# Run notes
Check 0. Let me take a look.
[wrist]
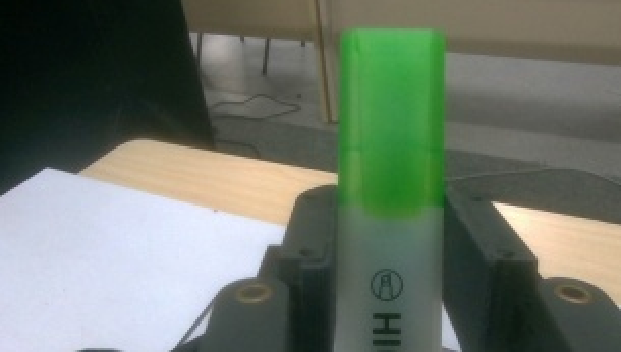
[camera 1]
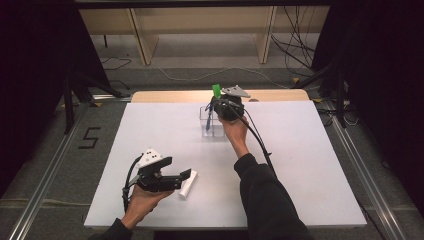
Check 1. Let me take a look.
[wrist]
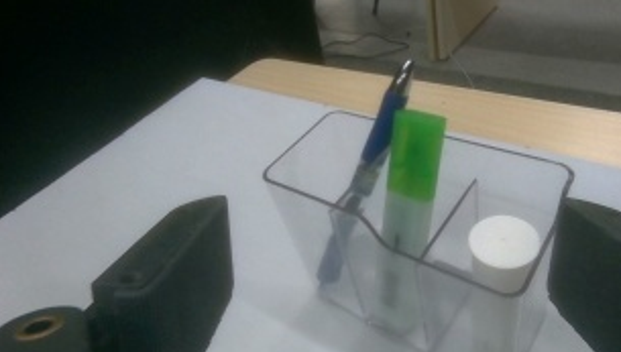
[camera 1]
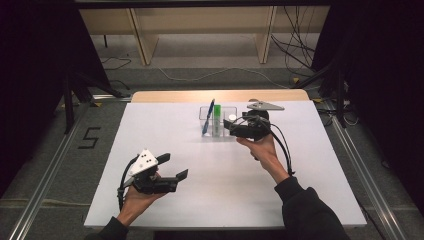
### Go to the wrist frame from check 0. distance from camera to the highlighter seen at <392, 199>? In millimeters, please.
81 millimeters

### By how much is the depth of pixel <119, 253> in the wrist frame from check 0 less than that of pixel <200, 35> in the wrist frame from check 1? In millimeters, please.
847 millimeters

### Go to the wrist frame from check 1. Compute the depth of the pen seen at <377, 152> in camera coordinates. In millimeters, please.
221 millimeters

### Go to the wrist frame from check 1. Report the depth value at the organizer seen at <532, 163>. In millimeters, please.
182 millimeters

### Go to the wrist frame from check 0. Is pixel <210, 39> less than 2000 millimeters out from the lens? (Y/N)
N

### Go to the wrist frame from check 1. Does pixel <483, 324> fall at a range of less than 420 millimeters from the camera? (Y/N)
Y

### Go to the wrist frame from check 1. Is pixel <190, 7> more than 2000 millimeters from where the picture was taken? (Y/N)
N

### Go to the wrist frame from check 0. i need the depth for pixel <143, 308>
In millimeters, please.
286 millimeters

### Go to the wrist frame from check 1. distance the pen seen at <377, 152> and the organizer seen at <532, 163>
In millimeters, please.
73 millimeters

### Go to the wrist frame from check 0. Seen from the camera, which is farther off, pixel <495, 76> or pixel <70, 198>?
Pixel <495, 76>

